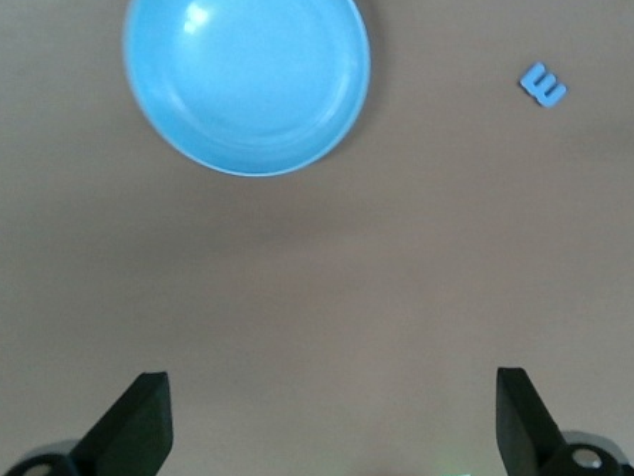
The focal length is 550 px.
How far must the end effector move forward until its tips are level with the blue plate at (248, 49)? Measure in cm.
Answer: 31.5 cm.
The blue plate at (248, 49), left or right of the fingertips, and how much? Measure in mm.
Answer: Left: 94 mm.
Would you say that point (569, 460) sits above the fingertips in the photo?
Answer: No.
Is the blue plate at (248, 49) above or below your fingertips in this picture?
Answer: Above.
